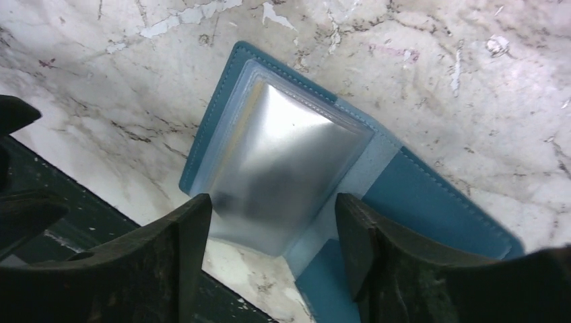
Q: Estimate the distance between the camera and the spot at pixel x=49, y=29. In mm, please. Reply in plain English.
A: Looks like 177 millimetres.
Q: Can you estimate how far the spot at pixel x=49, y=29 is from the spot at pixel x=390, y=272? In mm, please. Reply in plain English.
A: Around 229 millimetres.
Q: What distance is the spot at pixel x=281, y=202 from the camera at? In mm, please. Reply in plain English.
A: The depth is 155 millimetres.
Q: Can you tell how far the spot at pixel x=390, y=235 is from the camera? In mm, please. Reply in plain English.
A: The camera is 89 millimetres from the spot at pixel x=390, y=235.
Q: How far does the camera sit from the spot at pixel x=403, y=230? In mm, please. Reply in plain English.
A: It's about 95 millimetres away.
